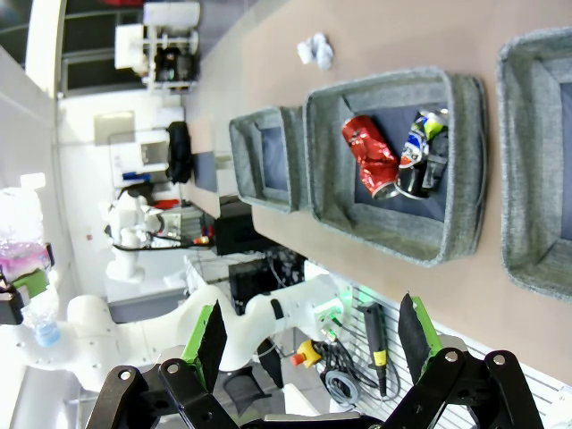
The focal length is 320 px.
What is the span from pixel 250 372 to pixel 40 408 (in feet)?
6.784

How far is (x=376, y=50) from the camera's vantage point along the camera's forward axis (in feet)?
1.478

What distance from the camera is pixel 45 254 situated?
0.825 feet

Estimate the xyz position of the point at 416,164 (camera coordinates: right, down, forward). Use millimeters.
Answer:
(160, -71, 372)

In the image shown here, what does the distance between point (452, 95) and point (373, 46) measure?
0.237m

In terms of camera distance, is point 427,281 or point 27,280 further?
point 427,281

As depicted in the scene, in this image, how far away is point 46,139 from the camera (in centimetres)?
417.2

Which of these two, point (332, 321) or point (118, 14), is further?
point (118, 14)

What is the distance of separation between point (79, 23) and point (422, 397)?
22.195 ft

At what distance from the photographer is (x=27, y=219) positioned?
0.227 m

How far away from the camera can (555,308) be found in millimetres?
266

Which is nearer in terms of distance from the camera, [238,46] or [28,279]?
[28,279]

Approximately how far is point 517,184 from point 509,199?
0.69 inches

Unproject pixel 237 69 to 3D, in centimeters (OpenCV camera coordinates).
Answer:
(-51.0, -166.4, 326.7)

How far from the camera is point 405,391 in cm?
70.1

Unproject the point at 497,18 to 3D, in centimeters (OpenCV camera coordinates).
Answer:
(24.4, -23.4, 26.3)

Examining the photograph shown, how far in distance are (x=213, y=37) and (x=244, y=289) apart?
3.353m

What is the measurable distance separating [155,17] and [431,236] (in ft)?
17.317

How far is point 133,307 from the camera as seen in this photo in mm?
4844

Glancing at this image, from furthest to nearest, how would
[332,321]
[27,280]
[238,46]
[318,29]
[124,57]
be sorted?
[124,57]
[238,46]
[332,321]
[318,29]
[27,280]

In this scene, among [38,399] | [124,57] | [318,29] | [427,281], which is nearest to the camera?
[427,281]

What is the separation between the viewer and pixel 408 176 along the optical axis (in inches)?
15.05

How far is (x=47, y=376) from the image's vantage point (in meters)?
2.466
